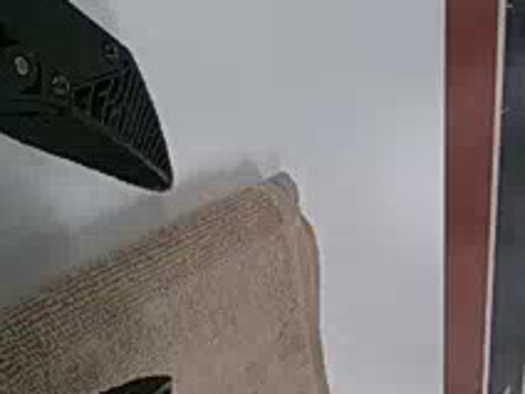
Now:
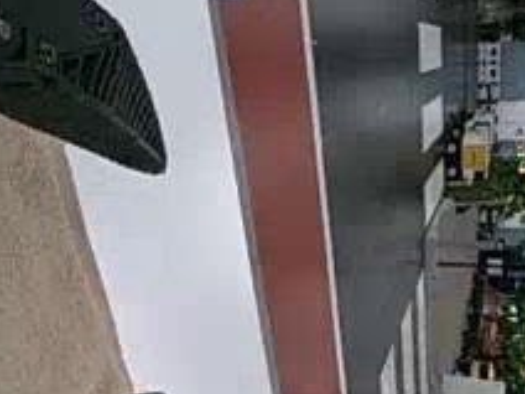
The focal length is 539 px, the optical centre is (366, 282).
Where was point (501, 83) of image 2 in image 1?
out of view
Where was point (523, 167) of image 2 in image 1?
out of view
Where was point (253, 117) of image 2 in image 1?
hidden
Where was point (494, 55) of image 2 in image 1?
out of view
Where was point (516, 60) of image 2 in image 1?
out of view
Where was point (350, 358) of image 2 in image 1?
[497, 337]
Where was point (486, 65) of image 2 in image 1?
out of view
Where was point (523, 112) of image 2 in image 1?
out of view
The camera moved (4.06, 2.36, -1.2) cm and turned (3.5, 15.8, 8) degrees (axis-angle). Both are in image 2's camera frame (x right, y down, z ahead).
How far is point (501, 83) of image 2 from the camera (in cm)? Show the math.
In image 1: out of view, so can't triangulate
Depth ≈ 1365.9 cm
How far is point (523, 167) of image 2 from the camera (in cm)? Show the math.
In image 1: out of view, so can't triangulate
Depth ≈ 889.1 cm
